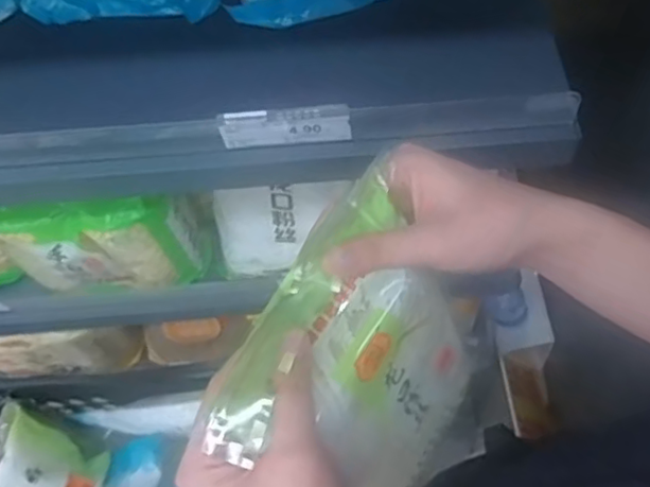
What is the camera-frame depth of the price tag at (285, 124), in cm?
53.7
